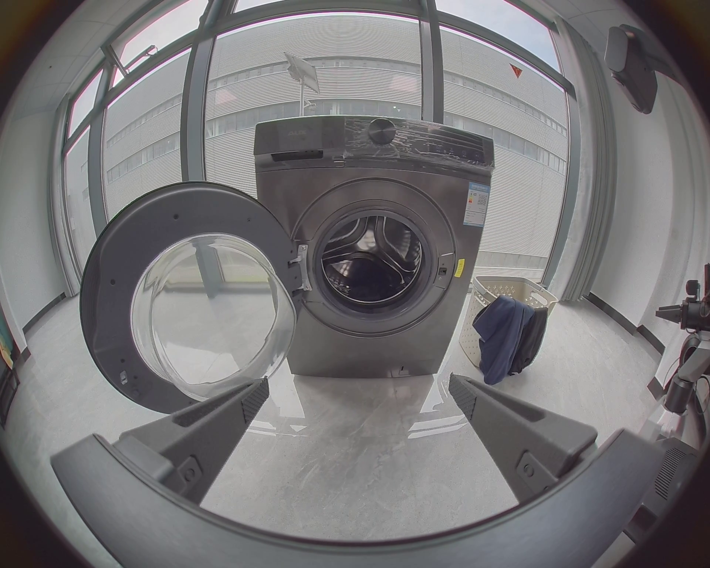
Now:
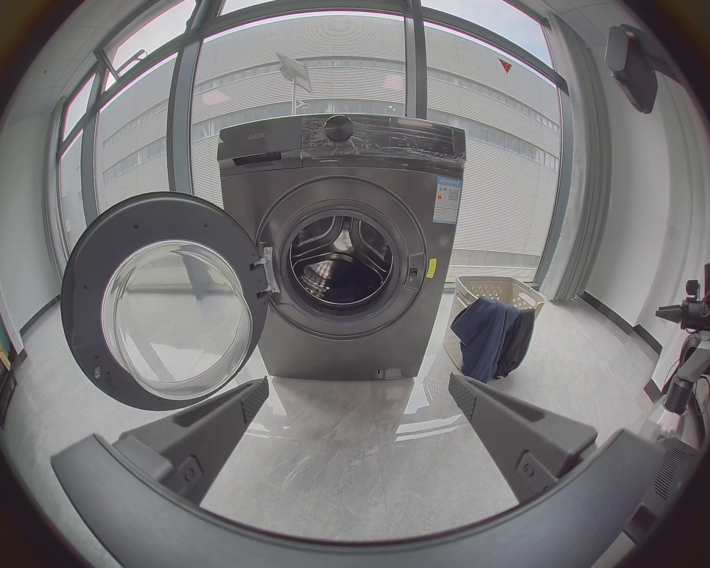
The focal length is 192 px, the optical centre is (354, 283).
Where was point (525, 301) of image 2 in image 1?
[537, 301]
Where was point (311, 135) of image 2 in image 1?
[354, 135]
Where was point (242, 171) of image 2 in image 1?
[280, 167]
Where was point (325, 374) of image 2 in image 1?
[349, 372]
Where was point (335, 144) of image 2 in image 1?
[378, 146]
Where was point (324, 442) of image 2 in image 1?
[352, 439]
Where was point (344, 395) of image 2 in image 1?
[367, 392]
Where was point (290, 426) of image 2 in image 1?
[314, 424]
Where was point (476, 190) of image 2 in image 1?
hidden
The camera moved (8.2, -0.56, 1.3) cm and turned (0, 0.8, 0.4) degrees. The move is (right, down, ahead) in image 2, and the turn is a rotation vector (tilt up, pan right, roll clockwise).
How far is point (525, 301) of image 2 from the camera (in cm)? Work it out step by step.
Same point in image 1: (537, 301)
Lens distortion: too large to triangulate
Depth ≈ 70.6 cm
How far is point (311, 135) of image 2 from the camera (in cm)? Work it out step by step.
Same point in image 1: (354, 135)
Lens distortion: too large to triangulate
Depth ≈ 33.9 cm
